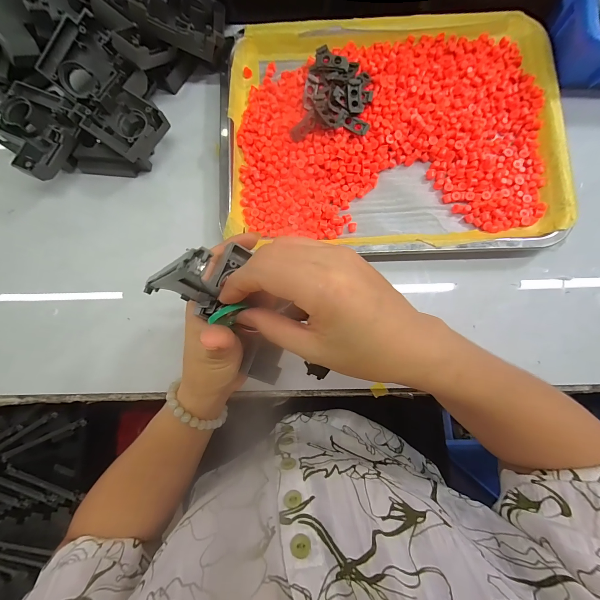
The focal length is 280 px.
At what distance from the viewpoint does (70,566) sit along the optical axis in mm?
212

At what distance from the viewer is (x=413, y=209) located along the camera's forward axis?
30.3 centimetres

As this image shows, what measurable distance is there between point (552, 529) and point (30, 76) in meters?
0.601

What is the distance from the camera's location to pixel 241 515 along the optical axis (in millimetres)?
198

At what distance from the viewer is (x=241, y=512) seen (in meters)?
0.200

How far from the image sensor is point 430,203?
303mm

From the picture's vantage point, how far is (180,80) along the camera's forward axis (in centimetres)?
32.3

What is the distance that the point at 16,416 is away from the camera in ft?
1.429

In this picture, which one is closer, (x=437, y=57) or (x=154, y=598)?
(x=154, y=598)

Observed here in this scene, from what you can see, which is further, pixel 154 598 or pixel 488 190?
pixel 488 190

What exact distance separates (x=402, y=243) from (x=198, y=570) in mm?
295

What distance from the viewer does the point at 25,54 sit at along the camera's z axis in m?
0.288

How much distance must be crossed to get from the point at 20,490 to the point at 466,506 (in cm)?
59.3

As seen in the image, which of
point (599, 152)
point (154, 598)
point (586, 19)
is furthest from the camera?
point (599, 152)

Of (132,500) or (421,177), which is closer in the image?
(132,500)

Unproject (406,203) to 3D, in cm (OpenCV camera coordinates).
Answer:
(11.3, -10.3, 30.4)

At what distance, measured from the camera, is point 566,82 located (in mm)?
319

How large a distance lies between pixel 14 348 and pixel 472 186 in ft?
1.680

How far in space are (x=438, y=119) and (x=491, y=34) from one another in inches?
4.96

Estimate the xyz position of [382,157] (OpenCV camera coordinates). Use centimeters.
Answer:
(8.6, -15.0, 30.0)

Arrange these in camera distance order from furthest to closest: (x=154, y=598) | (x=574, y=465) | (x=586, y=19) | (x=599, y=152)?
(x=599, y=152), (x=586, y=19), (x=574, y=465), (x=154, y=598)

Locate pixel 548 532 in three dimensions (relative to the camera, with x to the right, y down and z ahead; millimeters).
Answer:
(150, 140, 169)

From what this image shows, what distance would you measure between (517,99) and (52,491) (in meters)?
0.799
